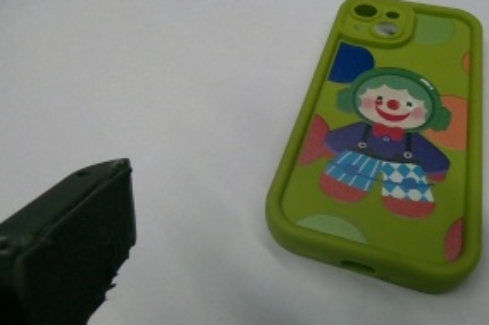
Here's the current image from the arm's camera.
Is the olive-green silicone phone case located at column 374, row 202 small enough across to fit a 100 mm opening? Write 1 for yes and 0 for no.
1
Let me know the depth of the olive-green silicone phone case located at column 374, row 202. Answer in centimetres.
The depth is 13.7 cm.
